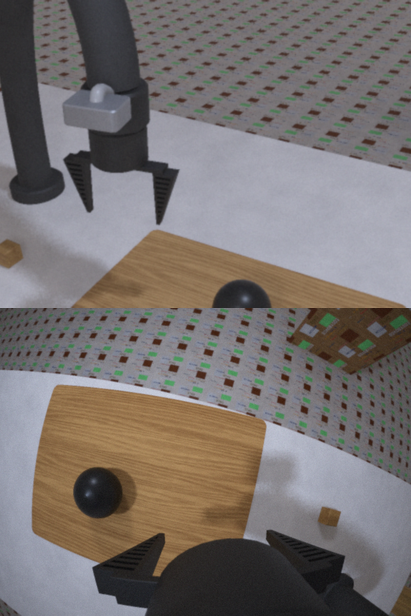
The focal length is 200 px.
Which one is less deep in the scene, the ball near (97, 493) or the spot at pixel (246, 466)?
ball near (97, 493)
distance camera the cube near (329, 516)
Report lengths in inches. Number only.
11
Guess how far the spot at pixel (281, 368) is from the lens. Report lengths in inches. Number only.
46
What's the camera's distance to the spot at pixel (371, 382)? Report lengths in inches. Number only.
49
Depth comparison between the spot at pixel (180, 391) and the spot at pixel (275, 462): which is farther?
spot at pixel (180, 391)
